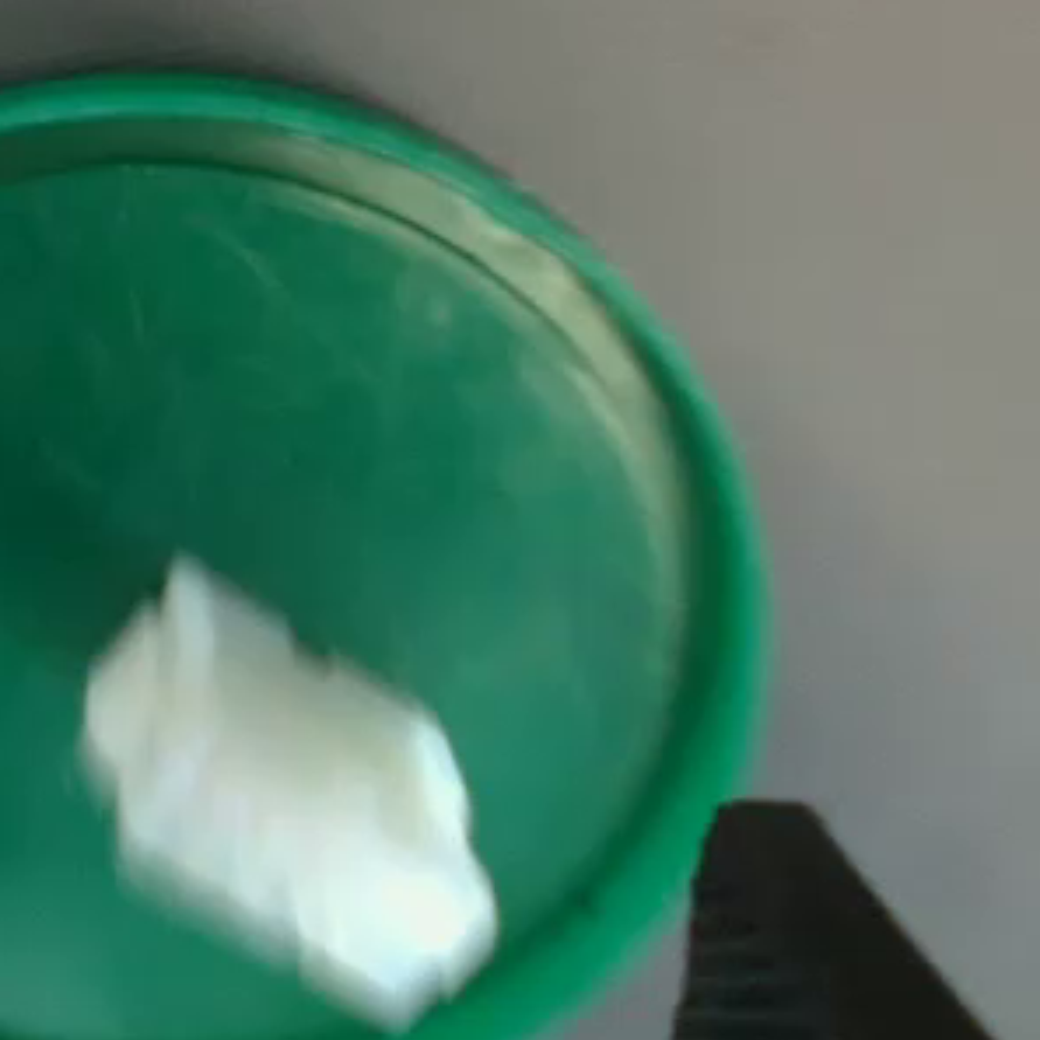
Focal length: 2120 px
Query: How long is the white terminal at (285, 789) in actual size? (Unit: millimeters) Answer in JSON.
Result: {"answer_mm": 36}
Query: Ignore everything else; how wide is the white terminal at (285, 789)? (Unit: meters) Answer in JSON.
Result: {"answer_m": 0.021}
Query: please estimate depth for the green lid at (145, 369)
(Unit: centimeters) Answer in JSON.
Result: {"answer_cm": 14.8}
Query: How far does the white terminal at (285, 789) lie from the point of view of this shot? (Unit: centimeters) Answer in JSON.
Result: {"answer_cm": 14.9}
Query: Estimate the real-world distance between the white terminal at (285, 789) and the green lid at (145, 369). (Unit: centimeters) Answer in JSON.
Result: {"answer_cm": 3.1}
